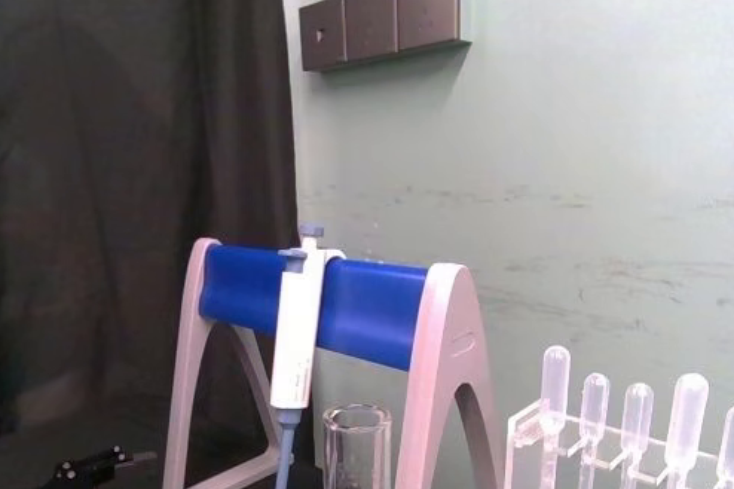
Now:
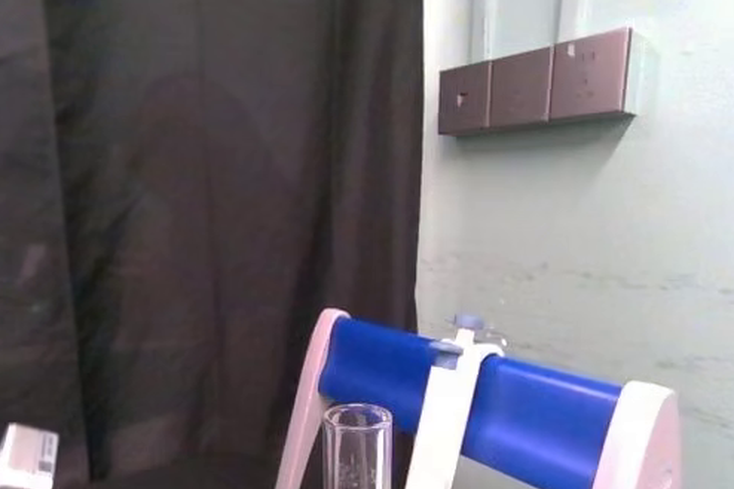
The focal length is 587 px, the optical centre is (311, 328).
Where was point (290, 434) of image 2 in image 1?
[179, 357]
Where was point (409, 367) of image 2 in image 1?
[271, 280]
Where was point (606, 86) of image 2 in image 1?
[443, 16]
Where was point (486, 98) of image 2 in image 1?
[342, 33]
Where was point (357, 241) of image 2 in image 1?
[237, 180]
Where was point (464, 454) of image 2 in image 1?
[319, 345]
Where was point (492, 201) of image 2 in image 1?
[358, 132]
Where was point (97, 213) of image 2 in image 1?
out of view
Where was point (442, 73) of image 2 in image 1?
[300, 10]
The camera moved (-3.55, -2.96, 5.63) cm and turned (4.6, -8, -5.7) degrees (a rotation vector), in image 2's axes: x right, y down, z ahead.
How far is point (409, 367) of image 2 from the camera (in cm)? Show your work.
Match in image 1: (271, 280)
Lens distortion: small
Without the rotation = (271, 280) rotated by (-4.6, 8, 5.7) degrees = (356, 328)
Disparity in x = 356 − 409 = -53 px
Pixels from centre = 356 − 311 = 45 px
Depth = (focal length × move right − pixels from centre × move ahead) / disparity = (587 × (-3.55) − 45 × 5.63) / (-53) = (-2083.85 − 253.35) / (-53) = -2337.2 / (-53) = 44.1 cm
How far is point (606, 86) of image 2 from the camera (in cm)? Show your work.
Match in image 1: (443, 16)
Lens distortion: small
Without the rotation = (443, 16) rotated by (-4.6, 8, 5.7) degrees = (554, 80)
Disparity in x = 554 − 606 = -52 px
Pixels from centre = 554 − 311 = 243 px
Depth = (focal length × move right − pixels from centre × move ahead) / disparity = (587 × (-3.55) − 243 × 5.63) / (-52) = (-2083.85 − 1368.09) / (-52) = -3451.94 / (-52) = 66.4 cm
